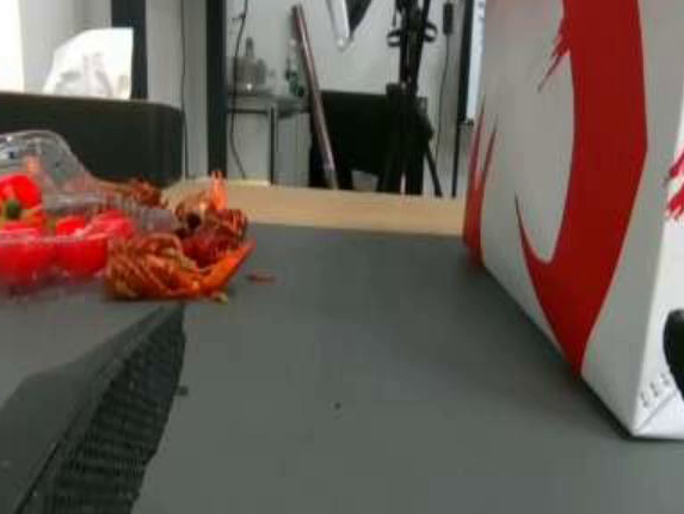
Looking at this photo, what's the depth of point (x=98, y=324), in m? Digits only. 0.311
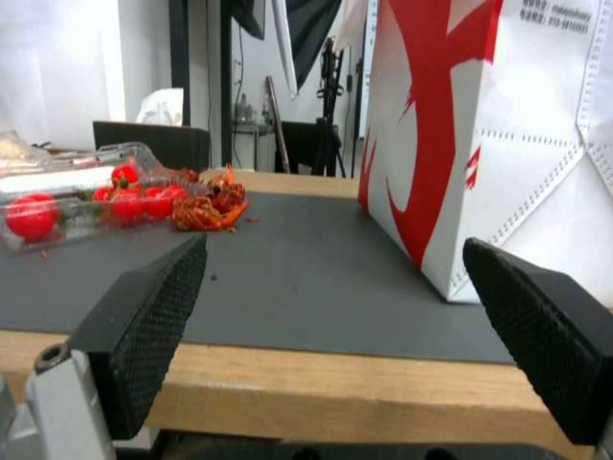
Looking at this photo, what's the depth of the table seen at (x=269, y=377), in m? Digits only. 0.155
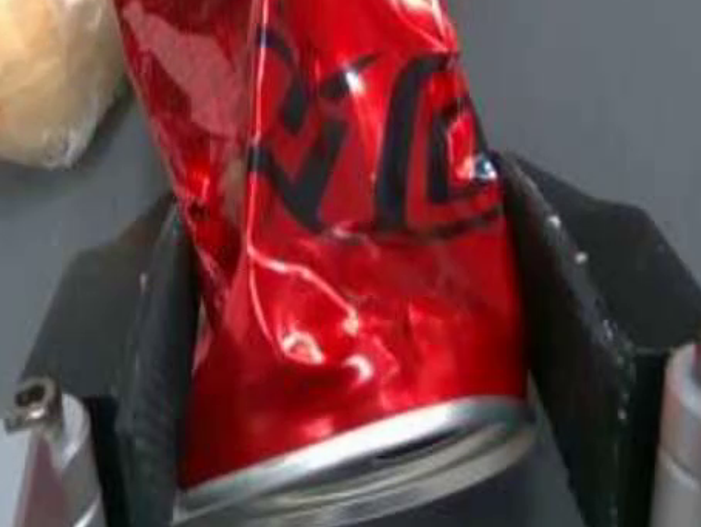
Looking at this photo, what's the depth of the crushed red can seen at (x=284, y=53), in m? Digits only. 0.101
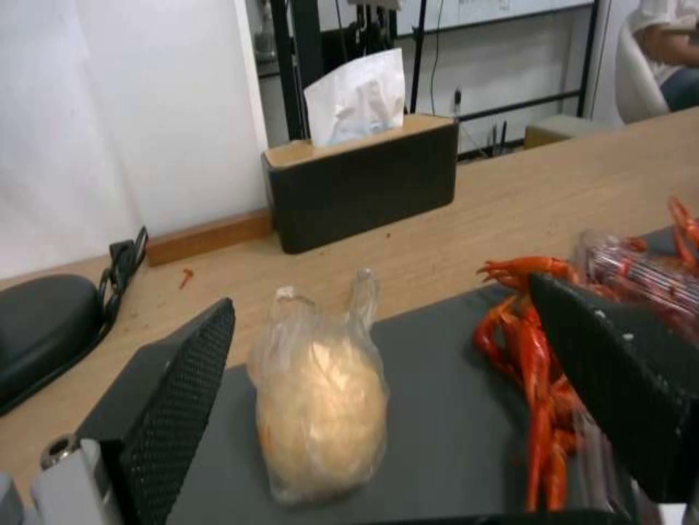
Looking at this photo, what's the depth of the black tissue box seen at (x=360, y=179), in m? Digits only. 0.384
